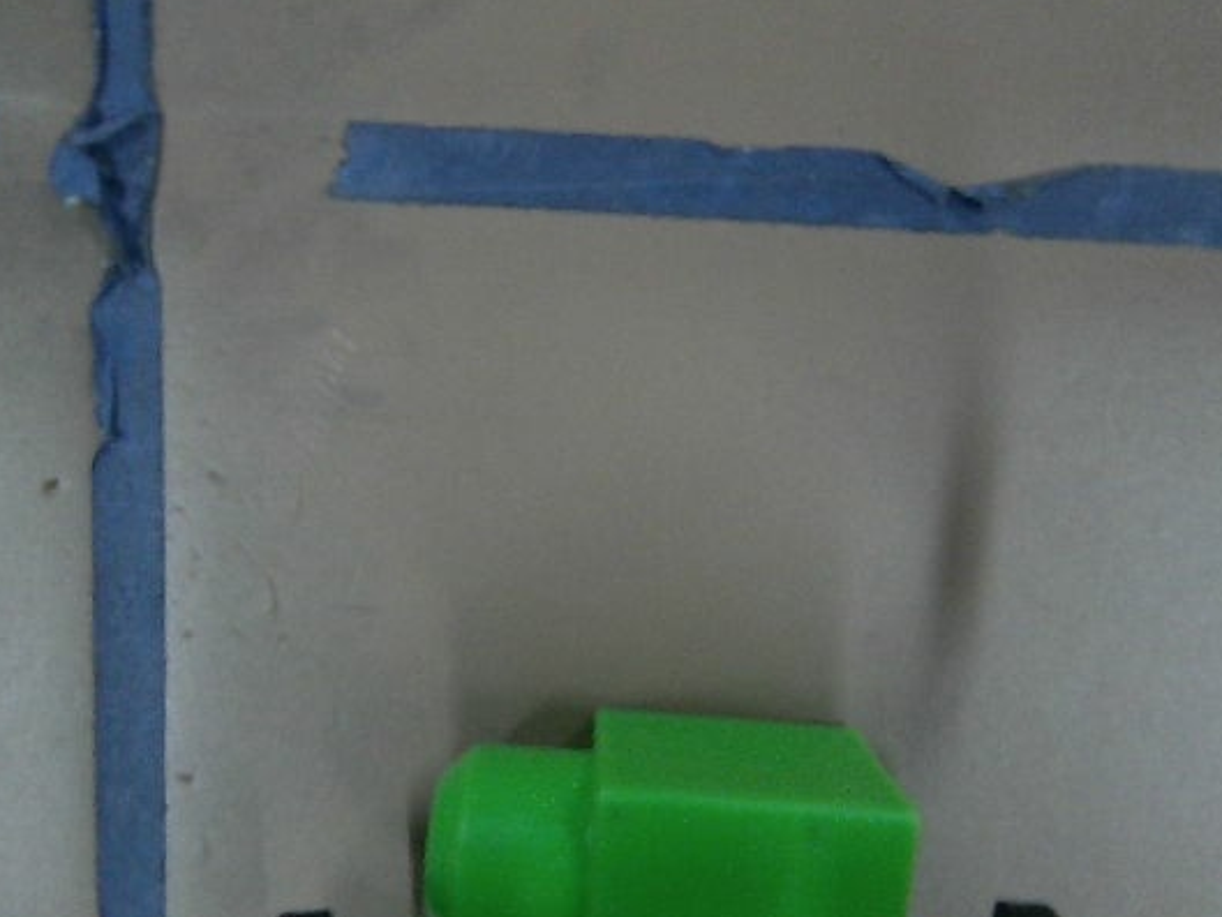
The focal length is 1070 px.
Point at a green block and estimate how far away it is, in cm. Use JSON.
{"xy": [673, 904], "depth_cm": 12.5}
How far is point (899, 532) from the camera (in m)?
0.151
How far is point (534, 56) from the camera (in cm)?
14.1
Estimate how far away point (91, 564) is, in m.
0.153
